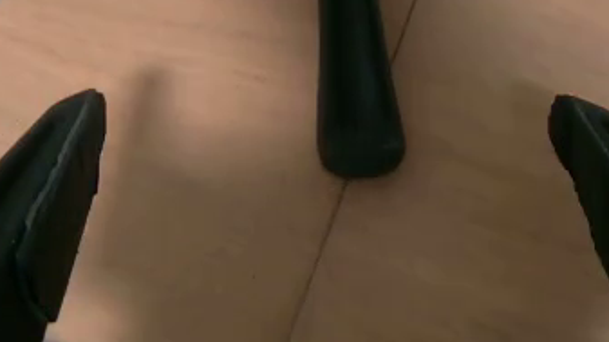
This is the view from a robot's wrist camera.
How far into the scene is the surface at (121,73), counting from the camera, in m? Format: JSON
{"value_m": 0.185}
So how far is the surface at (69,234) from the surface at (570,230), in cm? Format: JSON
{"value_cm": 13.3}
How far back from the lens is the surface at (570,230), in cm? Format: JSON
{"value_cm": 16.8}
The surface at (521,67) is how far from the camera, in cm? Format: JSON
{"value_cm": 18.7}
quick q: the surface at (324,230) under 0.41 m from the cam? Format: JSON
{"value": true}
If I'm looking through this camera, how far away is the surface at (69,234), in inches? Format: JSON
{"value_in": 4.1}
